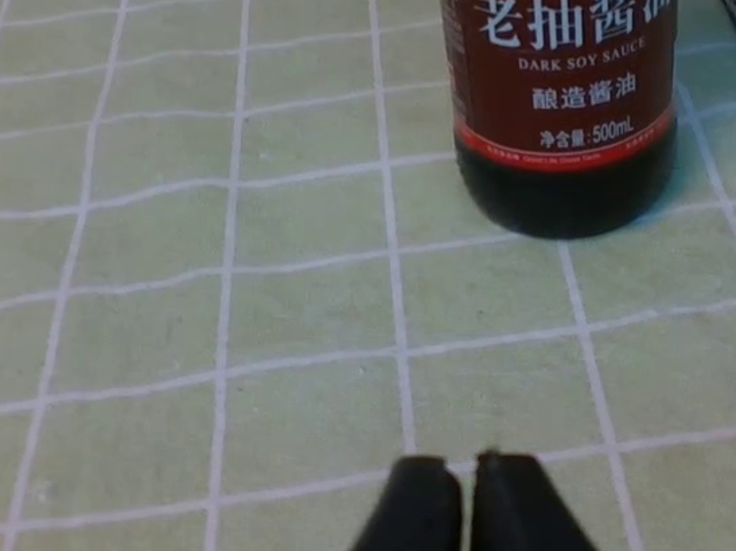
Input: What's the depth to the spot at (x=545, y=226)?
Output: 13.2 in or so.
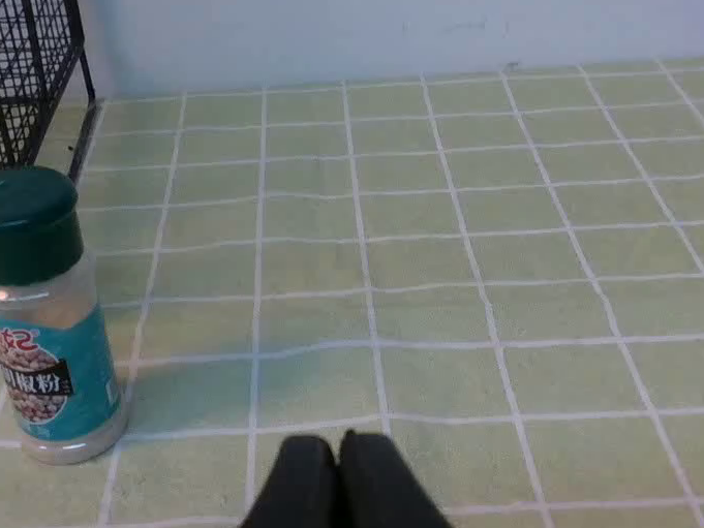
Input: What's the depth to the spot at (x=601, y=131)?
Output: 20.5 in or so.
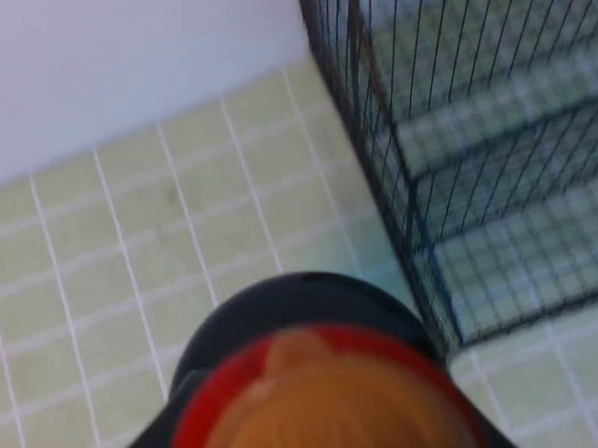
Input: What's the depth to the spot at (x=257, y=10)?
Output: 17.1 in or so.
